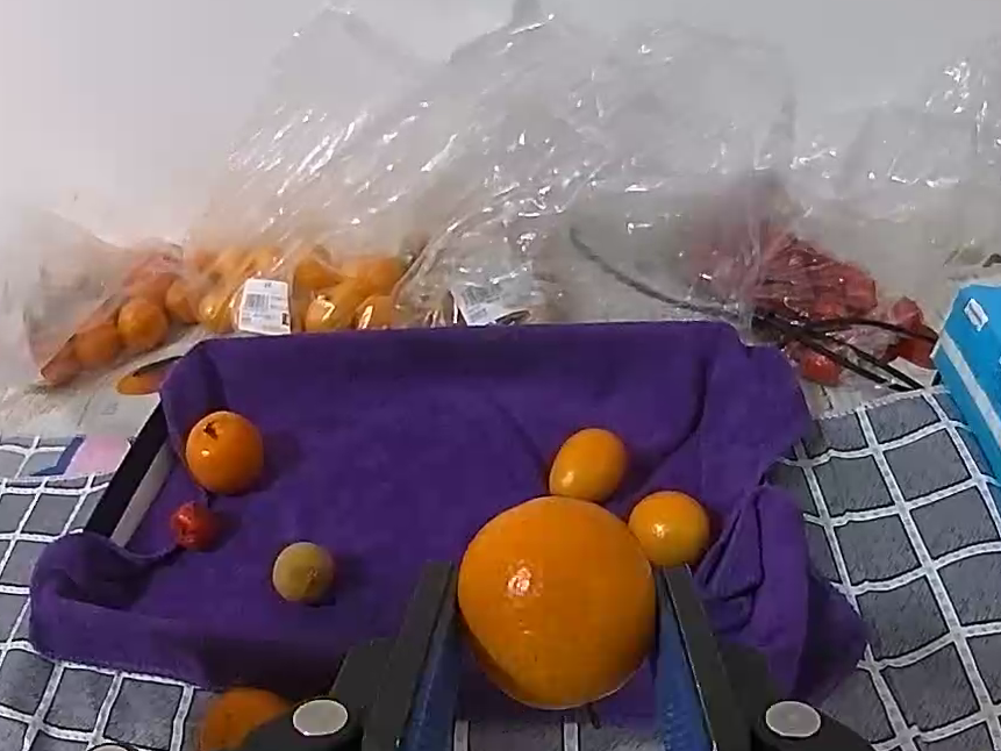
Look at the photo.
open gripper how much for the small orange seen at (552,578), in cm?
2.9
